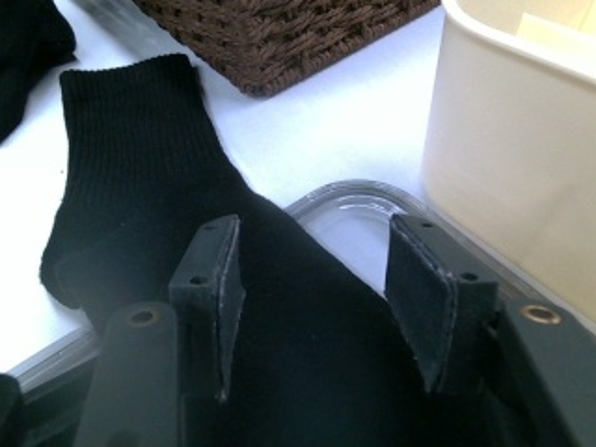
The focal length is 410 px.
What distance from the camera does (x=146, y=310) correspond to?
0.225 ft

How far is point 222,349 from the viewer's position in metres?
0.075

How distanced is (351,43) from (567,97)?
0.152 m

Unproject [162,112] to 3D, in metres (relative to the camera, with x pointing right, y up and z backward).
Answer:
(-0.069, 0.057, -0.204)

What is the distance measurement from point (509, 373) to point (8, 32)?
0.889 feet

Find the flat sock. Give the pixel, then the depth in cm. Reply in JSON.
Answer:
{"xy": [136, 159], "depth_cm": 18.3}

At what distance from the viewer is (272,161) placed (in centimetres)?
18.4

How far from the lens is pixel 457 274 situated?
73mm

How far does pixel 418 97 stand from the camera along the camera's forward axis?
0.205 meters

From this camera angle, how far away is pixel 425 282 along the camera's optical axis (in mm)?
80

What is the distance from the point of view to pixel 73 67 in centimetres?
24.4

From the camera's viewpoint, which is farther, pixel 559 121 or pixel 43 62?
pixel 43 62

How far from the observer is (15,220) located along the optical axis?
172 millimetres

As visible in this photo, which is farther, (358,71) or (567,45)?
(358,71)

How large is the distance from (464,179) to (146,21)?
24.3 cm

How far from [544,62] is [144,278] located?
128 millimetres

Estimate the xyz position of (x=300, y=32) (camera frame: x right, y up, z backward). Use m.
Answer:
(0.001, 0.094, -0.199)

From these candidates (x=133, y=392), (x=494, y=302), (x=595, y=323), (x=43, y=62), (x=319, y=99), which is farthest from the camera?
(x=43, y=62)
